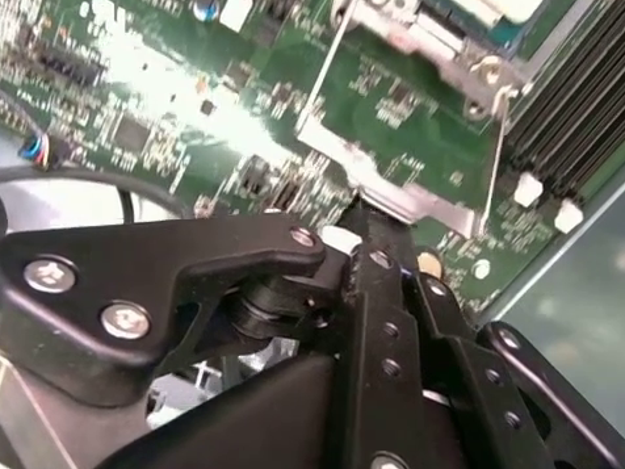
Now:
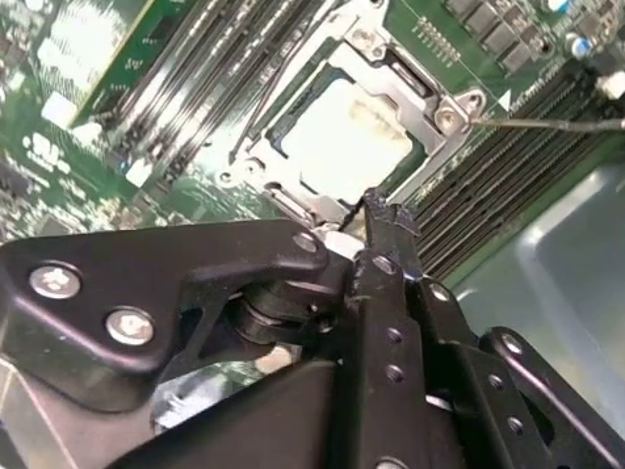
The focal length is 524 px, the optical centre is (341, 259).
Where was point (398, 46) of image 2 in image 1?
out of view
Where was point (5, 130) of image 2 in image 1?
out of view
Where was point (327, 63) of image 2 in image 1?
out of view
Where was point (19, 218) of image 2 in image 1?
[87, 124]
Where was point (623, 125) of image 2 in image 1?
out of view
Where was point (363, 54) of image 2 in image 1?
out of view
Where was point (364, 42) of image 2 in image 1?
out of view
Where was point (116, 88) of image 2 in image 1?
out of view
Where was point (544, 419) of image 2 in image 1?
on the gripper
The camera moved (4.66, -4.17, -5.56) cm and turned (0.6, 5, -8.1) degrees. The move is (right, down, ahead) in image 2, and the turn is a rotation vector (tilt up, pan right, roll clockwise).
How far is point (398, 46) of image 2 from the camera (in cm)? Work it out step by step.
Match in image 1: out of view, so can't triangulate
Estimated depth ≈ 19.5 cm
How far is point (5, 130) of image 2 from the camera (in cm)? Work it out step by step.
Match in image 1: out of view, so can't triangulate
Estimated depth ≈ 21.3 cm
